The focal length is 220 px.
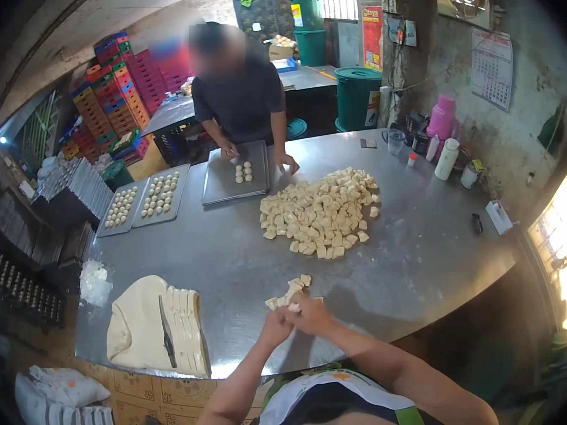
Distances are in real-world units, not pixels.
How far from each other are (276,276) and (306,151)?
0.739m

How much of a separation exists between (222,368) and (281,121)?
115.6cm

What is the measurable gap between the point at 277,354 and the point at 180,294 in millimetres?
429

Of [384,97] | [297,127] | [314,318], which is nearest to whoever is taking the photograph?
[314,318]

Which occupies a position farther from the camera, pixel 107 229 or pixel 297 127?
pixel 297 127

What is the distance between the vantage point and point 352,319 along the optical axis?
0.659m

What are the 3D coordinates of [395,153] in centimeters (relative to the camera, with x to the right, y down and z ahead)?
(67.1, -35.8, 114.9)

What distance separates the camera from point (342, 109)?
172.0 centimetres

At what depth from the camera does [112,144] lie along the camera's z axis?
3.301 m

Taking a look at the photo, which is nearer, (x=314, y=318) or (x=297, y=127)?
(x=314, y=318)

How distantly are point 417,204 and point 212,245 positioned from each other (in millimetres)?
984

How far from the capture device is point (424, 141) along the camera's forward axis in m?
1.052

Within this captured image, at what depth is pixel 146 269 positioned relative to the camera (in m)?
0.862

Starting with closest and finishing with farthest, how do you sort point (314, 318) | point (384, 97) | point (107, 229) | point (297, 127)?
point (314, 318), point (107, 229), point (384, 97), point (297, 127)

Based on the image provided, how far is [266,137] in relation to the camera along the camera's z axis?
1236 millimetres

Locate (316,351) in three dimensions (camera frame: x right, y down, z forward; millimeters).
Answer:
(107, 443, 589)

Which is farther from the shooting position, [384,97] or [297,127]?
[297,127]

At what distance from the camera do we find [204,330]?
0.676m

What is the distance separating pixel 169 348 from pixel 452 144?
60.85 inches

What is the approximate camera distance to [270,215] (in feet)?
3.029

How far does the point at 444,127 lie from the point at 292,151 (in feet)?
2.980

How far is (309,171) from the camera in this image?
1.123m

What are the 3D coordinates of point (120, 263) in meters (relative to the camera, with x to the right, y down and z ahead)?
(-0.860, 0.263, 0.889)
